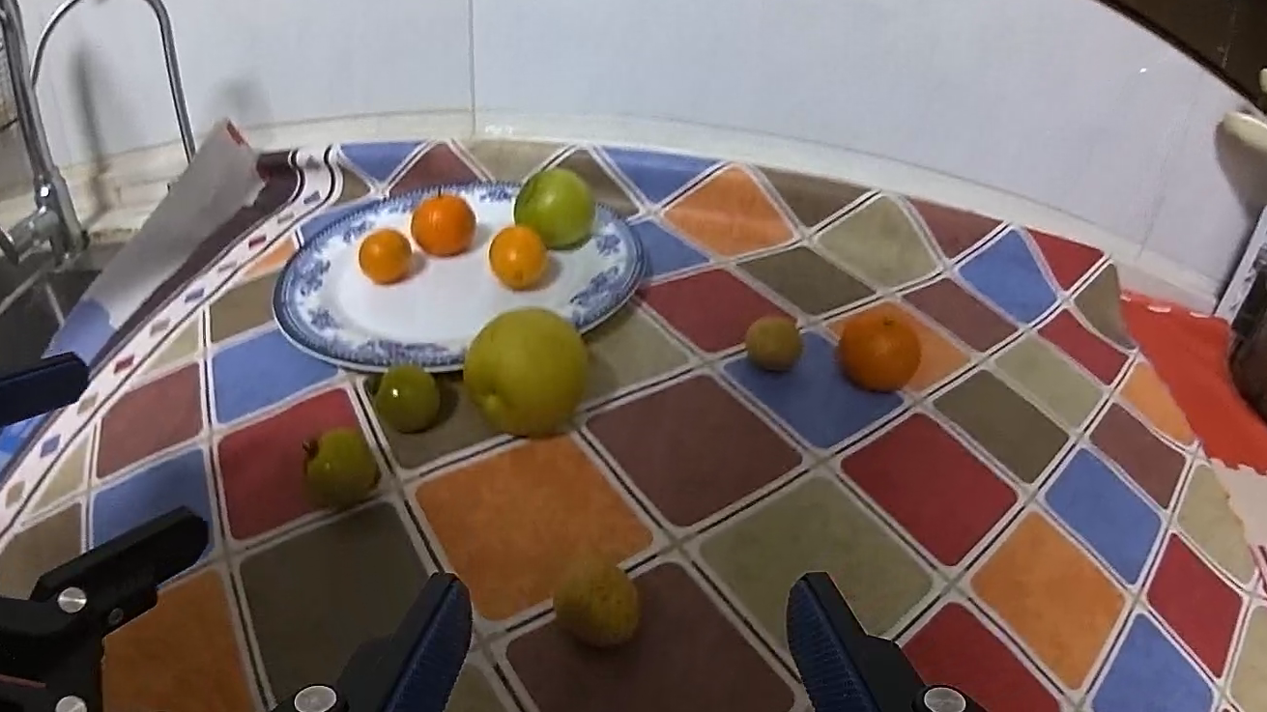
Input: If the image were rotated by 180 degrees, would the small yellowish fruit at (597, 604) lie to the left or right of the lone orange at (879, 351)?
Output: right
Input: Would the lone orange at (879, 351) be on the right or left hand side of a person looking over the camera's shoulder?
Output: right
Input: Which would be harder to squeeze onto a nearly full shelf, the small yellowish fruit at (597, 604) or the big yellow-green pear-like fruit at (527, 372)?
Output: the big yellow-green pear-like fruit
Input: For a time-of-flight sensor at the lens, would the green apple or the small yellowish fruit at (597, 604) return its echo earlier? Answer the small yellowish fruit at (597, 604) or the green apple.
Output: the small yellowish fruit
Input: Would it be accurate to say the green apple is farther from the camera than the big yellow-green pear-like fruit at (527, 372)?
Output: yes
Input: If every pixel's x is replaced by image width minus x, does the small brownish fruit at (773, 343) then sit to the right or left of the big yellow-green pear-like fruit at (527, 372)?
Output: left
